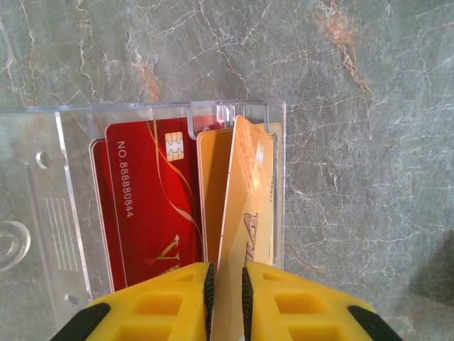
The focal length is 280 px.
Input: How far would my fingertips travel in a straight line to get to the red credit card near (x=152, y=153)? No need to be exact. Tell me briefly.
Output: 0.05 metres in a straight line.
